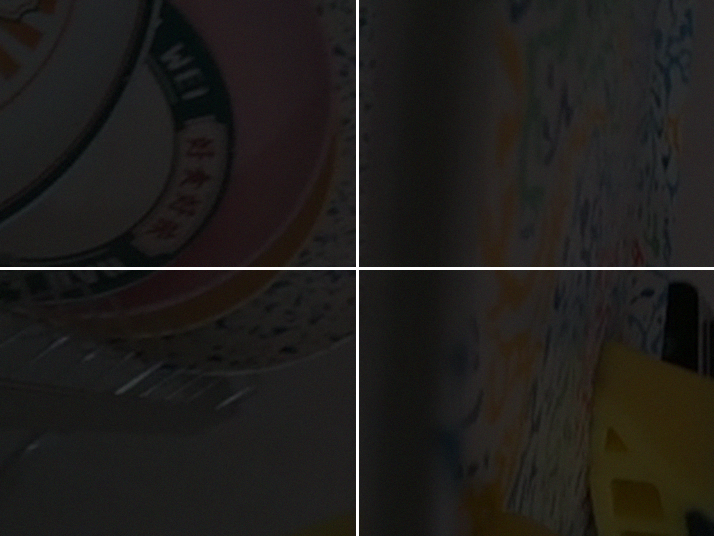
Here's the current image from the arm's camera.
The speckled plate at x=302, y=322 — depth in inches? It's about 18.7 inches away.
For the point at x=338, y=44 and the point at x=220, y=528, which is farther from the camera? I think the point at x=220, y=528.
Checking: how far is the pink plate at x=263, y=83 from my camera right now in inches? The pink plate at x=263, y=83 sits about 16.4 inches away.
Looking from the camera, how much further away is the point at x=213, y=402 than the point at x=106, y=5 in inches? 9.5 inches, approximately.
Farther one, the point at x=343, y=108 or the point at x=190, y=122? the point at x=343, y=108
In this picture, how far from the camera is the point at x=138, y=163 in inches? Roughly 15.7 inches.
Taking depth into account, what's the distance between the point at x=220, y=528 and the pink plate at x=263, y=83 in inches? roughly 16.9 inches
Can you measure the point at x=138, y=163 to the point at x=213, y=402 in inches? Around 6.7 inches.
